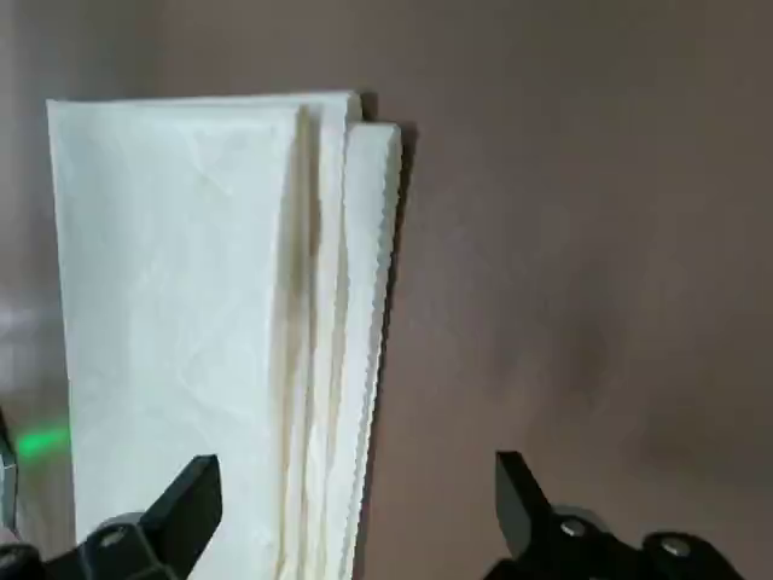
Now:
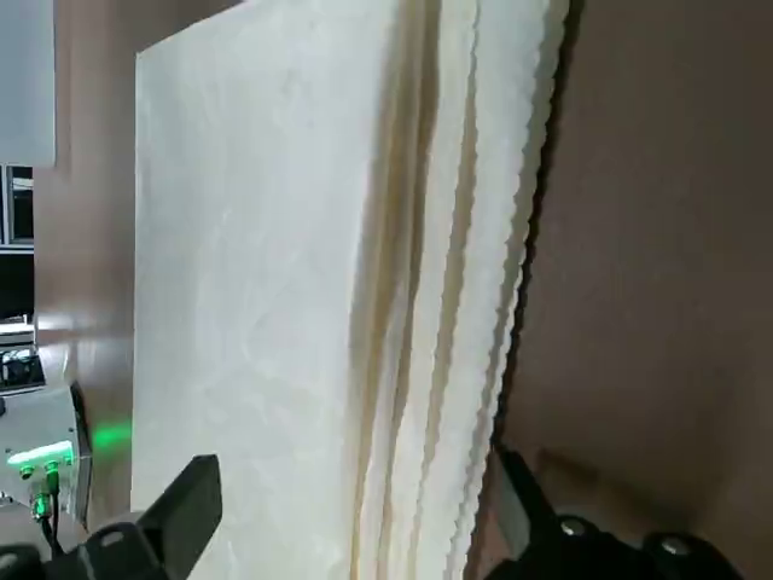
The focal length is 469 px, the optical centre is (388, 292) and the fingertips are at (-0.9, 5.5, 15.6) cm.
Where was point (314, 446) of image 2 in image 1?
[247, 454]
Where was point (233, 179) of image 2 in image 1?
[161, 238]
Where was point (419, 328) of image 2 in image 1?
[318, 374]
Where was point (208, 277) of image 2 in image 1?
[140, 312]
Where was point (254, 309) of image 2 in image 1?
[187, 347]
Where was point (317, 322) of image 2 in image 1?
[242, 363]
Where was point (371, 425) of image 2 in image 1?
[289, 441]
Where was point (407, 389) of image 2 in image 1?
[312, 415]
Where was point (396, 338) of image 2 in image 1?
[303, 380]
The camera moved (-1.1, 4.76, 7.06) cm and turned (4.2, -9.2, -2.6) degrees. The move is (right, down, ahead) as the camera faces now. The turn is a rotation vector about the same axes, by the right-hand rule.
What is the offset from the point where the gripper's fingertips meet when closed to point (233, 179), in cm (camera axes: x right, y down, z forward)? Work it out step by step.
Same point in image 1: (161, 238)
Lens distortion: small
With the camera's turn undone = (161, 238) rotated by (-4.2, 9.2, 2.6) degrees = (251, 267)
Parallax in y = 267 - 179 = 88 px
Pixels from centre = 267 - 292 = -25 px
Depth = (focal length · move down - pixels from centre · move ahead) / parallax = (469 · 4.76 - (-25) · 7.06) / 88 = (2232.44 - (-176.5)) / 88 = 2408.94 / 88 = 27.4 cm
Right of the camera = (x - centre x) · depth / focal length = (233 - 388) · 27.4 / 469 = -9.1 cm
Down from the camera = (y - centre y) · depth / focal length = (179 - 292) · 27.4 / 469 = -6.6 cm
From the fingertips = (right, down, depth) - fingertips = (-9.1, -6.6, 27.4) - (-0.9, 5.5, 15.6) = (-8.2, -12.1, 11.8) cm
Between the fingers? no
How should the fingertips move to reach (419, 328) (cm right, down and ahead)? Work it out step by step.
Same point in image 1: (318, 374)
Lens distortion: small
With the camera's turn undone = (318, 374) rotated by (-4.2, 9.2, 2.6) degrees = (389, 407)
Parallax in y = 407 - 328 = 79 px
Pixels from centre = 407 - 292 = 115 px
Depth = (focal length · move down - pixels from centre · move ahead) / parallax = (469 · 4.76 - 115 · 7.06) / 79 = (2232.44 - 811.9) / 79 = 1420.54 / 79 = 18.0 cm
Right of the camera = (x - centre x) · depth / focal length = (419 - 388) · 18.0 / 469 = 1.2 cm
Down from the camera = (y - centre y) · depth / focal length = (328 - 292) · 18.0 / 469 = 1.4 cm
From the fingertips = (right, down, depth) - fingertips = (1.2, 1.4, 18.0) - (-0.9, 5.5, 15.6) = (2.1, -4.1, 2.4) cm
Between the fingers? no
